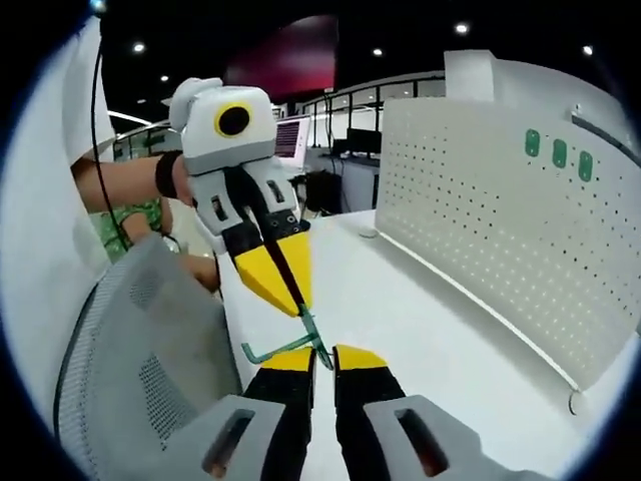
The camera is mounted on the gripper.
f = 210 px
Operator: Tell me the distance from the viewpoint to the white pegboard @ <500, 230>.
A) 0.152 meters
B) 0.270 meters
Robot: B
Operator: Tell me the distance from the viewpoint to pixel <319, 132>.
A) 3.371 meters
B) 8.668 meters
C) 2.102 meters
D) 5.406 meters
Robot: D
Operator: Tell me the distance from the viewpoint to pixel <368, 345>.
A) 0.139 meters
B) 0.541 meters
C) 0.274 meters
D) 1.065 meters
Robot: C
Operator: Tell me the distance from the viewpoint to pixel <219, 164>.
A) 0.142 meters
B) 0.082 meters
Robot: A
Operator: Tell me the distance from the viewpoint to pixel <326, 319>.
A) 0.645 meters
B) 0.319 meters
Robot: B
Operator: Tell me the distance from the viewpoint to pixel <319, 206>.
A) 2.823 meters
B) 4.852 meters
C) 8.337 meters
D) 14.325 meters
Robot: A
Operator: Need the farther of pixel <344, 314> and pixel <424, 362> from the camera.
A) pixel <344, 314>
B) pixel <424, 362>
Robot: A
